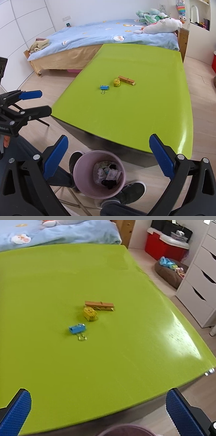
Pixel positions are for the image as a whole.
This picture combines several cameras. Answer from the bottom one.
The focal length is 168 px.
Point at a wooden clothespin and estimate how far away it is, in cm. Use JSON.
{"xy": [100, 305], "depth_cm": 32.9}
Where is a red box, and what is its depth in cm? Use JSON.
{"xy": [164, 245], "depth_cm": 137.5}
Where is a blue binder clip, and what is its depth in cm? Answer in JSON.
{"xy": [76, 329], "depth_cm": 28.6}
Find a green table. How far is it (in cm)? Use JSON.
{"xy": [47, 368], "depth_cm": 24.1}
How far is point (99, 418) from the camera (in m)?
0.223
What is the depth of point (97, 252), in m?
0.524
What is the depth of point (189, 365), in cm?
28.9
